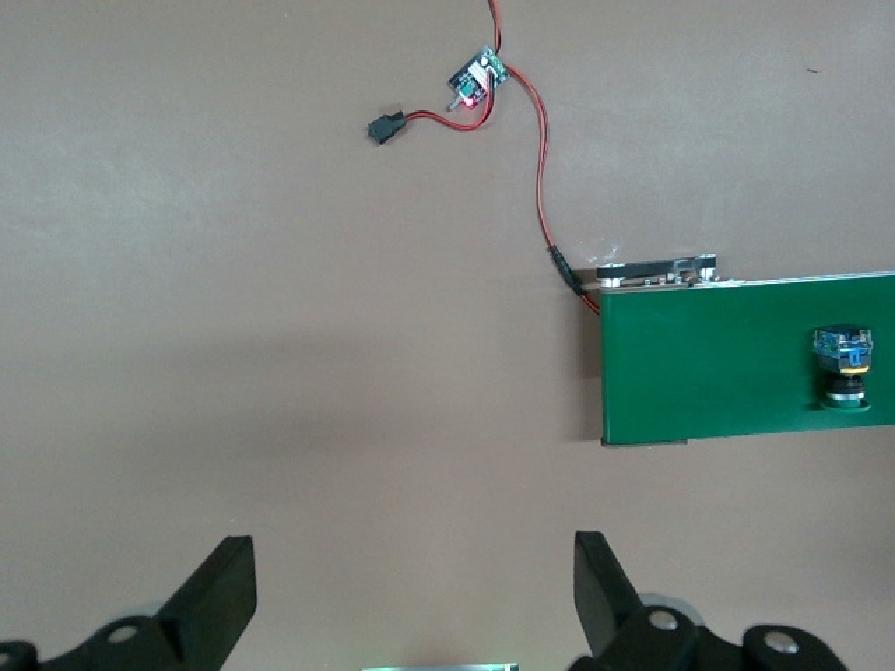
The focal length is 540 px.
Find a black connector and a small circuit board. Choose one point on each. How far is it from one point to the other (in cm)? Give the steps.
Black connector: at (381, 129), depth ≈ 53.1 cm
Small circuit board: at (470, 80), depth ≈ 52.4 cm
Difference across the image ≈ 9.9 cm
Depth difference = 53.1 - 52.4 = 0.7 cm
Distance = √(difference across the image² + depth difference²) = √(9.9² + 0.7²) = 9.9 cm
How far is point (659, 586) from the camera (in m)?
0.64
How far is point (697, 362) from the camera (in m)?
0.51
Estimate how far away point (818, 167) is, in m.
0.54
